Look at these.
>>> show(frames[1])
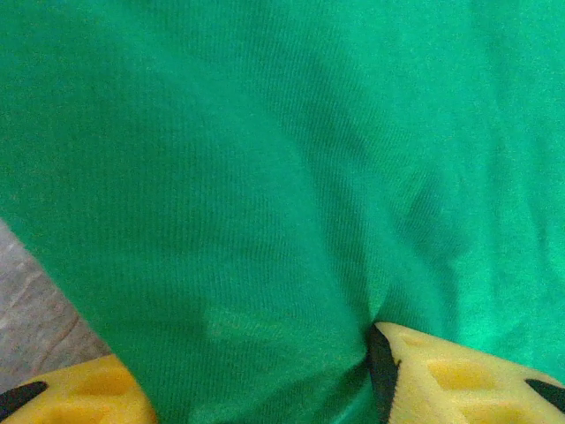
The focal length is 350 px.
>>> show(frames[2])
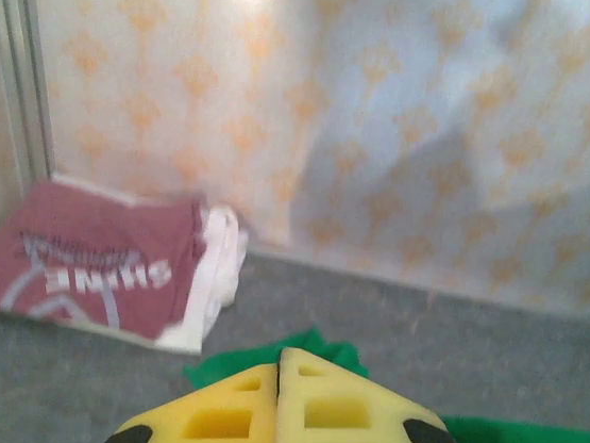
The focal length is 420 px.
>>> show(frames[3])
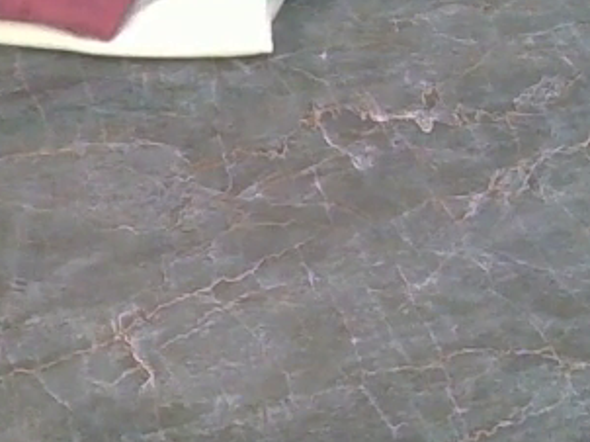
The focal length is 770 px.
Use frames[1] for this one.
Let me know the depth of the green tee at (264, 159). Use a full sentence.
From where the picture was taken, the green tee at (264, 159) is about 8.8 centimetres away.
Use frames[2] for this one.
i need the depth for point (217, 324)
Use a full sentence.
Seen from the camera, point (217, 324) lies at a depth of 49.1 centimetres.
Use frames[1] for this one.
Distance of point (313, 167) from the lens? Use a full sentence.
In camera coordinates, point (313, 167) has a depth of 9.6 centimetres.
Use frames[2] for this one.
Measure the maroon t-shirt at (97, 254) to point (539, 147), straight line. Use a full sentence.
The actual distance between the maroon t-shirt at (97, 254) and point (539, 147) is close to 57.5 centimetres.
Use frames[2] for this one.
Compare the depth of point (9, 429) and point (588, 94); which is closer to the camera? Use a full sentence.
In the depth comparison of point (9, 429) and point (588, 94), the closer one is point (9, 429).
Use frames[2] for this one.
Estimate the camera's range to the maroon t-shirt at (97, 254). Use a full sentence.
The camera depth at the maroon t-shirt at (97, 254) is 50.3 centimetres.
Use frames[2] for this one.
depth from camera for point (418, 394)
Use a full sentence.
Along the camera's viewing axis, point (418, 394) is 47.5 centimetres out.
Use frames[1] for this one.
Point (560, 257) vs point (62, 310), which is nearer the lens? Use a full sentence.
Looking at point (560, 257) and point (62, 310), what sits nearer the lens is point (62, 310).
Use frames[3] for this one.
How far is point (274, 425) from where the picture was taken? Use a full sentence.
The picture puts point (274, 425) at a depth of 17.6 centimetres.
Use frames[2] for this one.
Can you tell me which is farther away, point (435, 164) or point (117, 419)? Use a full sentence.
Between point (435, 164) and point (117, 419), the more distant from the lens is point (435, 164).
